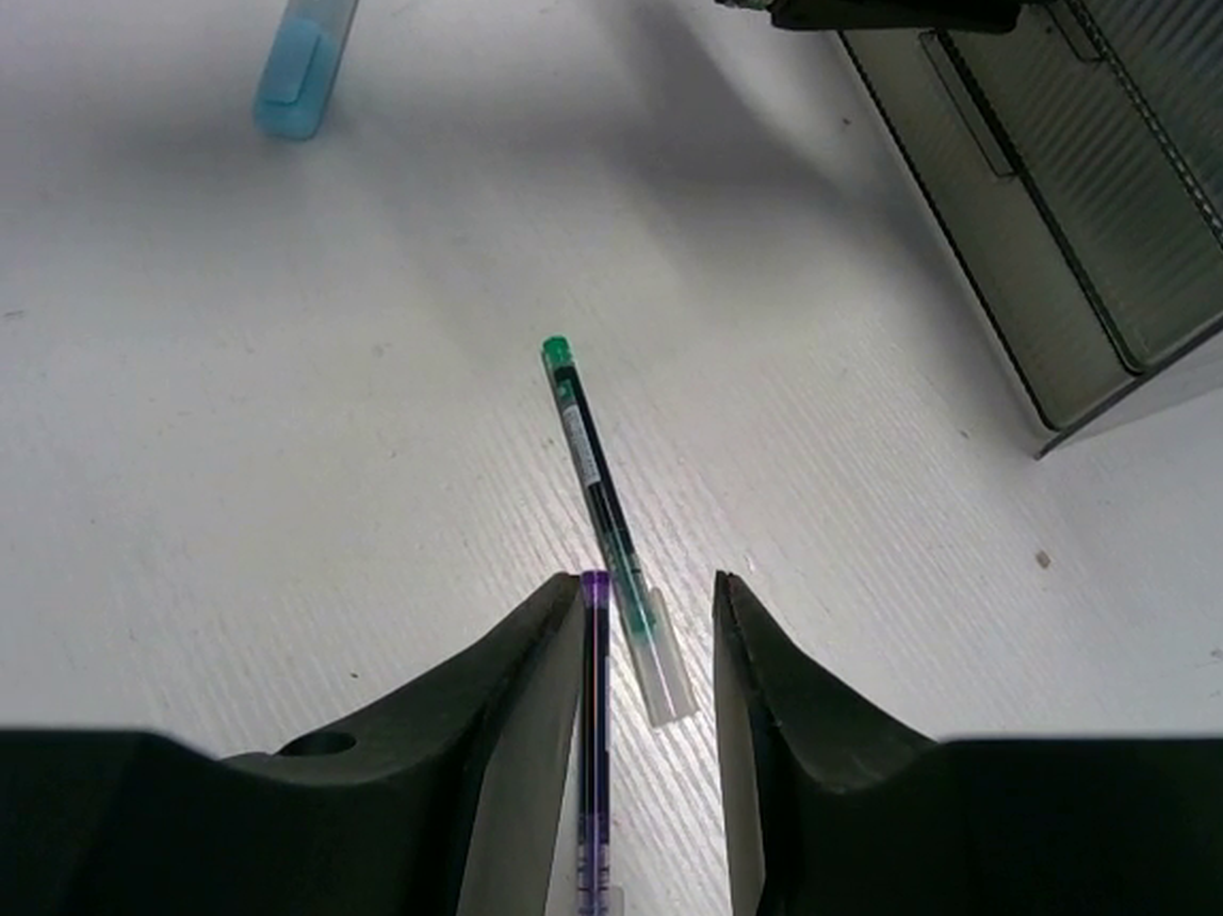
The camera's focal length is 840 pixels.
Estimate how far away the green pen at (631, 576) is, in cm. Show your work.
True size: about 14.0 cm
Edge pixels: (560, 337), (674, 719)
Size in the image = sqrt((674 - 560)^2 + (719 - 337)^2) = 399 px
Depth = focal length * true size / size in the image = 840 * 14.0 / 399 = 29.5 cm
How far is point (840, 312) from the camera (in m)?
0.333
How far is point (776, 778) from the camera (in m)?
0.069
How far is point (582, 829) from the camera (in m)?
0.253
